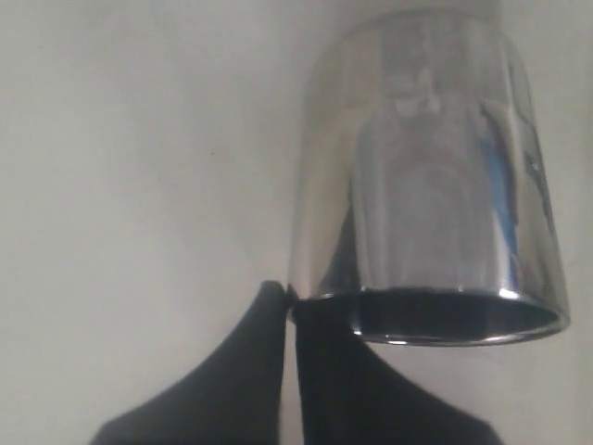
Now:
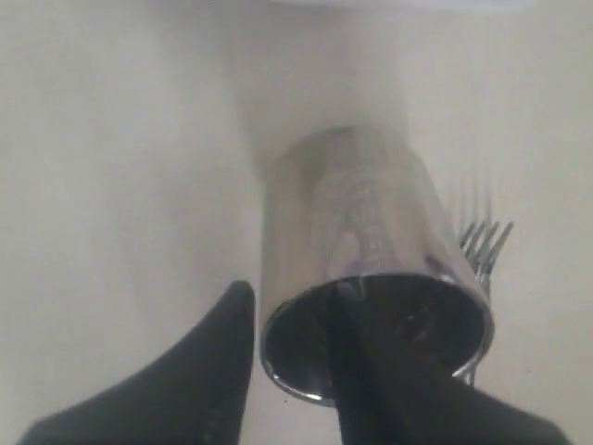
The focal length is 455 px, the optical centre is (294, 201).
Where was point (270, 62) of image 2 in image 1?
out of view
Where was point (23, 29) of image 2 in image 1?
out of view
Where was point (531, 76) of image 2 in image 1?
out of view
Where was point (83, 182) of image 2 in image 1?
[217, 21]
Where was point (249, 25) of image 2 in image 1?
out of view
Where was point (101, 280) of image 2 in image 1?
[242, 141]
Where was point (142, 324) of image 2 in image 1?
[286, 191]
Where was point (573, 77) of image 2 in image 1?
out of view
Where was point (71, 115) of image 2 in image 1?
out of view
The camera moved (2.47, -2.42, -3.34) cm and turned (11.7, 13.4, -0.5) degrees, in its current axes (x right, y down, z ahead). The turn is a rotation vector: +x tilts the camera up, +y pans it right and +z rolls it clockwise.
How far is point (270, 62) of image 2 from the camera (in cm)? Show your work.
In image 1: out of view, so can't triangulate
Estimated depth ≈ 20.1 cm
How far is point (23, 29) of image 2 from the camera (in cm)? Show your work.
In image 1: out of view, so can't triangulate
Estimated depth ≈ 18.7 cm
